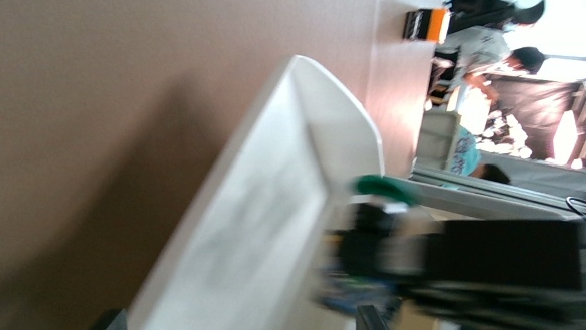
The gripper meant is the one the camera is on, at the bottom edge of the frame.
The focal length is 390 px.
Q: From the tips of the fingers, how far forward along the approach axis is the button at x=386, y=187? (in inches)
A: Approx. 6.0 in
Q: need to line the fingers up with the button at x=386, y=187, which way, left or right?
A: Right
